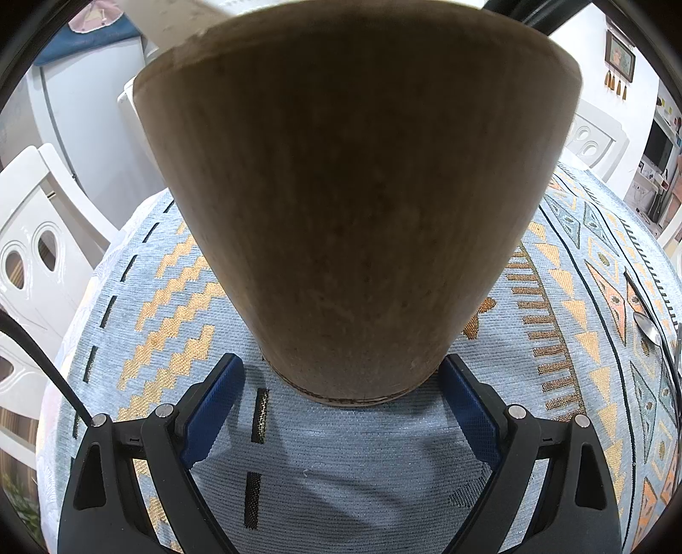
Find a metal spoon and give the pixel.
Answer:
[647,327]

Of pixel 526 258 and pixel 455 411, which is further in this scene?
pixel 526 258

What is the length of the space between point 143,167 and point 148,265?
29.4cm

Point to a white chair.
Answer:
(30,255)

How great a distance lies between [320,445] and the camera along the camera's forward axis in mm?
94

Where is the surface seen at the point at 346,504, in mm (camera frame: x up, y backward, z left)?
(-87, -77, -4)

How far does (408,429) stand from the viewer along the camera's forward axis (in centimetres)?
9.7

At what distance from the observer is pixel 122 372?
110mm

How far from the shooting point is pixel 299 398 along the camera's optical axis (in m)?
0.11

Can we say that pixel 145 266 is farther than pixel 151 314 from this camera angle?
Yes

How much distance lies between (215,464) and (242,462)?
0.044ft

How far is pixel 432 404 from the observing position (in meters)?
0.10

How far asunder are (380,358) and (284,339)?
0.03 metres

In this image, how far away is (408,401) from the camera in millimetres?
106

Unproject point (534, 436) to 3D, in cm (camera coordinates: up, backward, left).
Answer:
(-4.3, -5.0, -5.6)

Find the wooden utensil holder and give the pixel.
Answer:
(353, 204)

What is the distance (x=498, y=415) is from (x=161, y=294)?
0.608ft

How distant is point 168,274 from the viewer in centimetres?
15.3

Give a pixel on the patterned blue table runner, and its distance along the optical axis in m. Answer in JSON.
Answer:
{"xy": [161, 306], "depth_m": 0.138}

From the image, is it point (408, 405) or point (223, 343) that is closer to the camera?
point (408, 405)

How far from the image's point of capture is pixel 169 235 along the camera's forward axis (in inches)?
6.96
